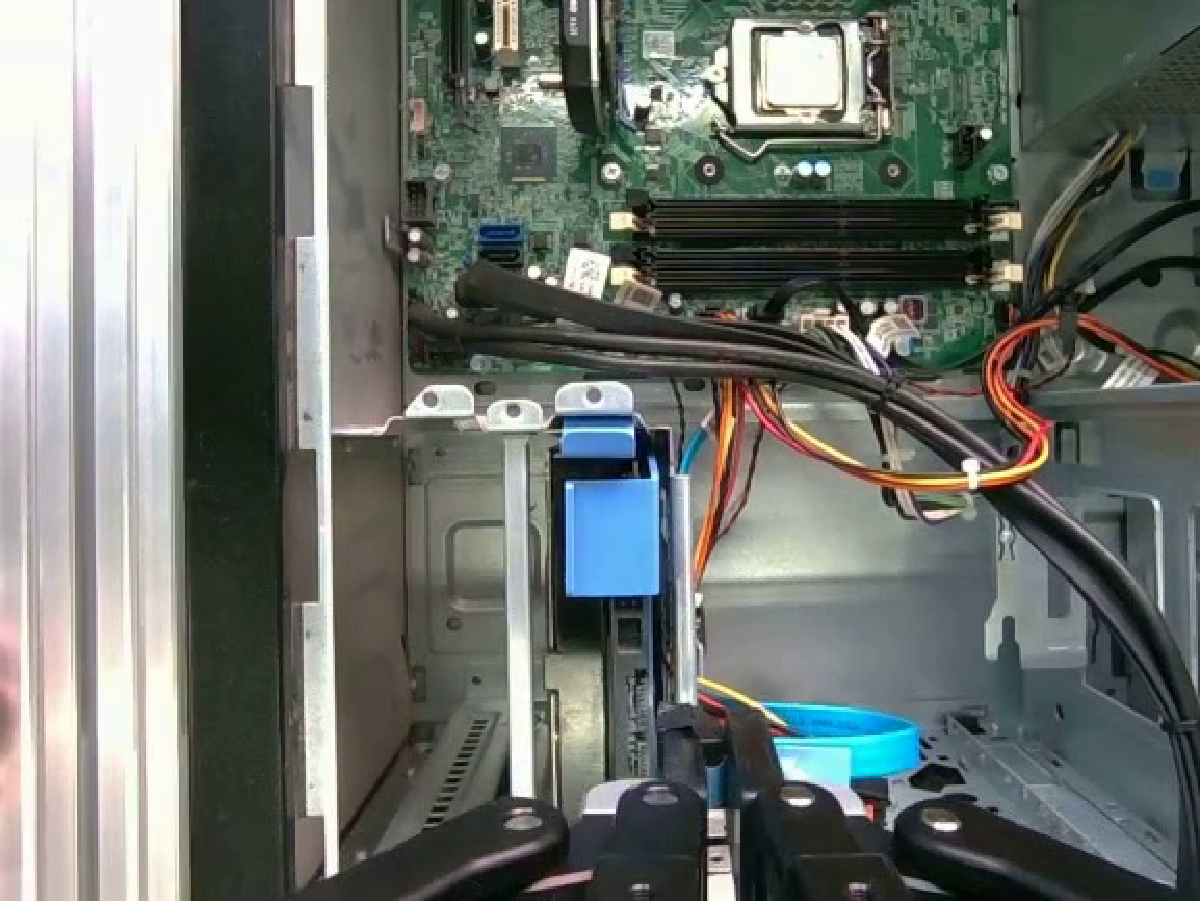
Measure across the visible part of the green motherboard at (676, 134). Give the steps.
True span ≈ 24.3 cm
Edges: (404, 134), (1009, 134)
Apparent span = 1009 - 404 = 605 px
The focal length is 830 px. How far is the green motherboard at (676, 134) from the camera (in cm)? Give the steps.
Distance from the camera = focal length · true span / apparent span = 830 · 24.3 / 605 = 33.3 cm
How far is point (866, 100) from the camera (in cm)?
32.9
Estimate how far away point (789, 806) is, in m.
0.109
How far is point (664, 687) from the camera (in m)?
0.196
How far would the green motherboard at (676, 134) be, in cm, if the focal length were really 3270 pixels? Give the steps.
Distance from the camera = focal length · true span / apparent span = 3270 · 24.3 / 605 = 131.3 cm
